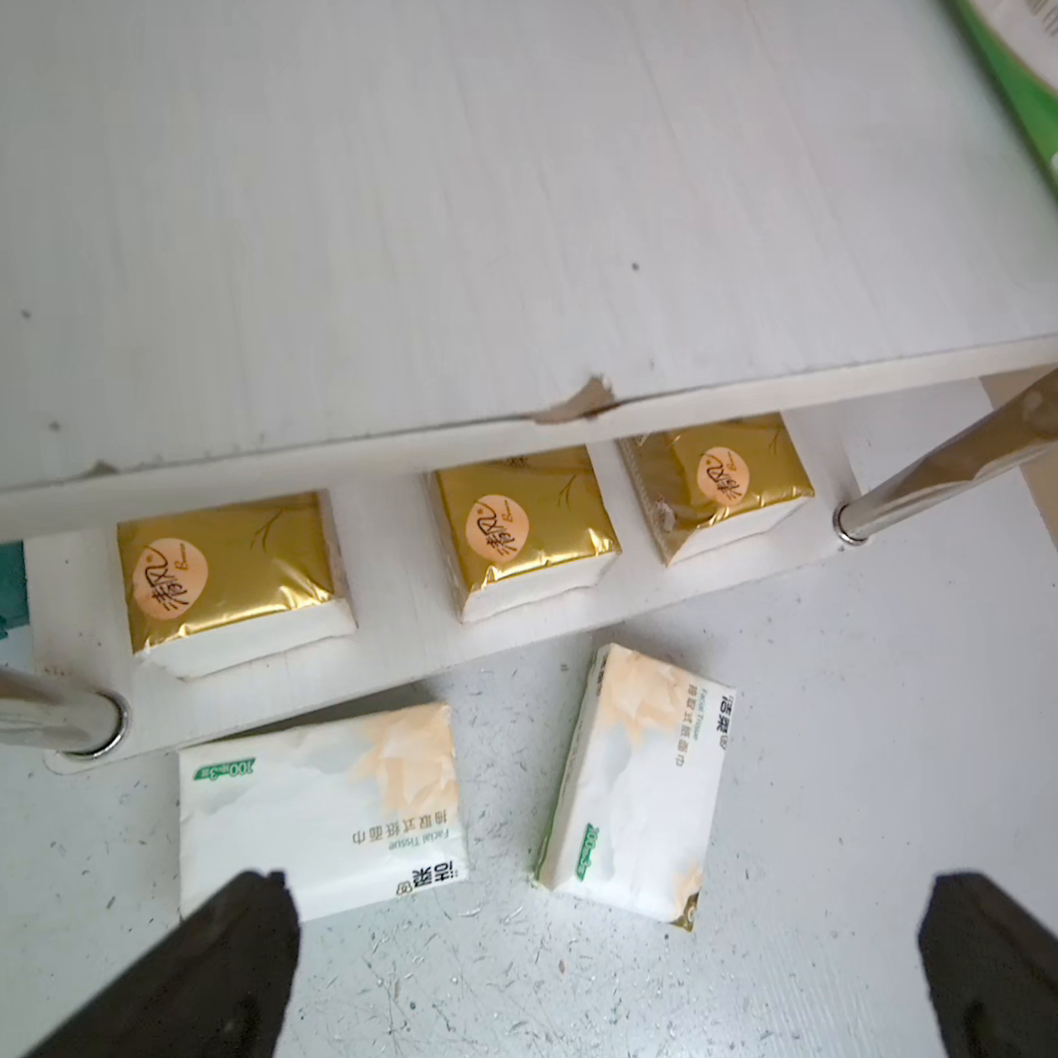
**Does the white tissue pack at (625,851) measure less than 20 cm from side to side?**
Yes

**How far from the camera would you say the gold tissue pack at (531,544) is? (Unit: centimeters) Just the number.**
32

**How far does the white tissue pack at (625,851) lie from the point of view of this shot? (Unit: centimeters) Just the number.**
37

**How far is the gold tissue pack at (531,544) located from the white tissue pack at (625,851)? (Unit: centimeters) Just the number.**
18

